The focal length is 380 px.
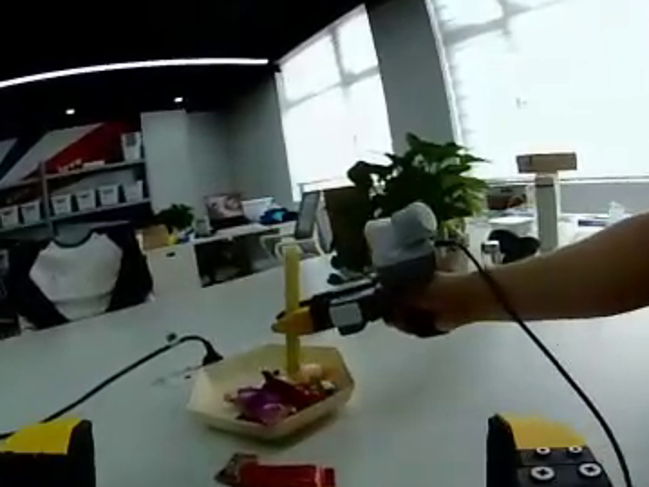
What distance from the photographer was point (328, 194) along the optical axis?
48.11 inches

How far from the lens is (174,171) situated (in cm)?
477.6

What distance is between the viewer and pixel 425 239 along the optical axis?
0.377 metres

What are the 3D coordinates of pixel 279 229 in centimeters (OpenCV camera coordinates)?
(-39.9, -12.9, 334.2)

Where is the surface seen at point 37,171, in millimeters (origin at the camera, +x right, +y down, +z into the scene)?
(-3781, -1008, 3908)

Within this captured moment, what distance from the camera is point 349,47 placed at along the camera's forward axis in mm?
3246

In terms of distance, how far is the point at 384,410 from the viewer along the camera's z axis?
39.7cm

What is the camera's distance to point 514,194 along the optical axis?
5.680ft

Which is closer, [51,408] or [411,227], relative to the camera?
[411,227]

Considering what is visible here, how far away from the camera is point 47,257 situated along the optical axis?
949mm

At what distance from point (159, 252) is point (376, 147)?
79.91 inches

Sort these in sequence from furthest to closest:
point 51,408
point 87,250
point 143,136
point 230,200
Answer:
point 143,136 > point 230,200 > point 87,250 > point 51,408

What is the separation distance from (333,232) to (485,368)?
80.8 cm

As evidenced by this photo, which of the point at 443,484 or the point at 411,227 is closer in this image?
the point at 443,484

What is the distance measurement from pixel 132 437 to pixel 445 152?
0.921m

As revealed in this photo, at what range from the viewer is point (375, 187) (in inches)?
42.87

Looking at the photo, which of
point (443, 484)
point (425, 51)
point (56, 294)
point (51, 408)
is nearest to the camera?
point (443, 484)

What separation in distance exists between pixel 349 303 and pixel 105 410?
37.4 cm

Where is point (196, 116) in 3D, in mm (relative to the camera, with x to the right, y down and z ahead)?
(-1809, -1832, 5004)

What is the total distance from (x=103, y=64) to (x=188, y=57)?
88.4cm

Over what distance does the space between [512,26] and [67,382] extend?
9.209 ft

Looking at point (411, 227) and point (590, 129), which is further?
point (590, 129)

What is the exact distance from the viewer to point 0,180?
144.03 inches
